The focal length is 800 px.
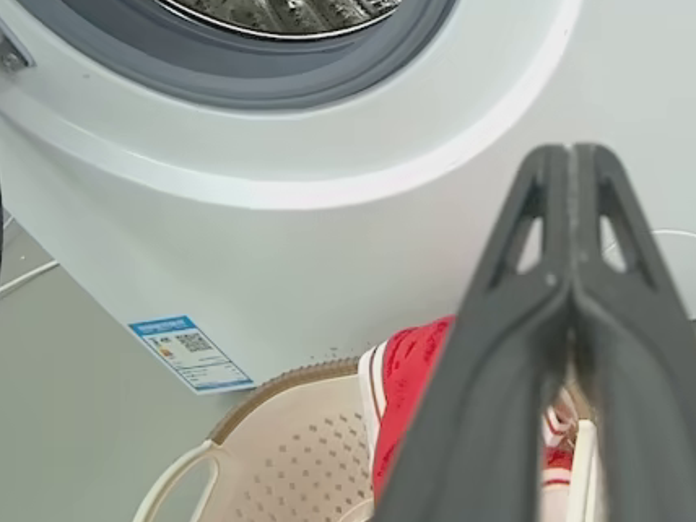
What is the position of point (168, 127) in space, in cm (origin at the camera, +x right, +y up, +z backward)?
(-13.4, 10.4, -65.6)

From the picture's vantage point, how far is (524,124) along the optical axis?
0.537 meters

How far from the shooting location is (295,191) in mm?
660

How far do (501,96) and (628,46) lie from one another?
0.337ft

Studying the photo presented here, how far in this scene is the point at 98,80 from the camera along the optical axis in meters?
0.641

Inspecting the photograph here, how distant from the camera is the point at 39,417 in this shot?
43.49 inches

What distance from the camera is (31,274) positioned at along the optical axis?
1.378 m

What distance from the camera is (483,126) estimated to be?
0.562 m

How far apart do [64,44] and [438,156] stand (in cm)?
27.9

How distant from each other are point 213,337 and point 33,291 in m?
0.611

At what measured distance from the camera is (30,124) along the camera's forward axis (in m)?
0.676

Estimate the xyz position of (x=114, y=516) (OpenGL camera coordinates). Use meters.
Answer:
(-0.218, -0.242, -0.912)

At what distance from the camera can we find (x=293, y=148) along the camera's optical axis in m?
0.636

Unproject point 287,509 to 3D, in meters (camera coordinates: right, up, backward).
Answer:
(-0.043, -0.191, -0.701)

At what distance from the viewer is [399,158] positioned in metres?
0.613
